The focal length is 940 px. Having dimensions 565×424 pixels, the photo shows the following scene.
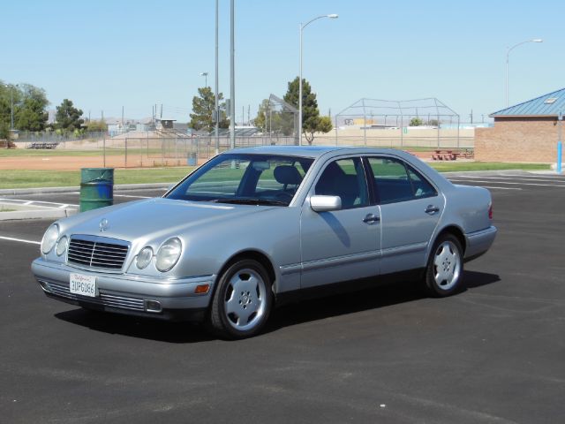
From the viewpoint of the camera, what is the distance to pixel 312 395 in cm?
582

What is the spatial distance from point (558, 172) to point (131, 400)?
3659 centimetres

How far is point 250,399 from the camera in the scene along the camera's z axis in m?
5.72

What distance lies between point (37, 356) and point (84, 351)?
35 cm

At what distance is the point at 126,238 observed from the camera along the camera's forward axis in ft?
23.5

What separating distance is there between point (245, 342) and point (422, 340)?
139 centimetres

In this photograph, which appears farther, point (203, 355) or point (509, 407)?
point (203, 355)

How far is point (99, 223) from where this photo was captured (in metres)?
7.52

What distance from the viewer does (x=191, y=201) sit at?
8.18 m

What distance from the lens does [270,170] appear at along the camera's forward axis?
8.48 metres

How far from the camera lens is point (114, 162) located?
52.5m

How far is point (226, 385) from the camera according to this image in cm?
604

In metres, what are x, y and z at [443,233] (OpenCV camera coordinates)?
(1.59, 0.21, 9.28)

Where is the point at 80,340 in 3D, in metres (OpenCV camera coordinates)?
(-1.57, 1.00, 7.32)

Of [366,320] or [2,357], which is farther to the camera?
[366,320]

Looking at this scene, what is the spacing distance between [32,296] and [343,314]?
3100 mm

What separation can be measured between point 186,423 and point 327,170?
361 centimetres

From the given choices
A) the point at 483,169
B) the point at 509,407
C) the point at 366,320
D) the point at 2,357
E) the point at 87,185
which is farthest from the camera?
the point at 483,169

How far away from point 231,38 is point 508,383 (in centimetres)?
2933

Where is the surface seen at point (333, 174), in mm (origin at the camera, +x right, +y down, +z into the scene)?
(454, -335, 8391)

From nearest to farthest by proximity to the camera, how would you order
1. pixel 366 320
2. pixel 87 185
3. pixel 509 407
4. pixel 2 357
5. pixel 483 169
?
1. pixel 509 407
2. pixel 2 357
3. pixel 366 320
4. pixel 87 185
5. pixel 483 169

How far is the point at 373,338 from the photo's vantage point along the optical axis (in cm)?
748
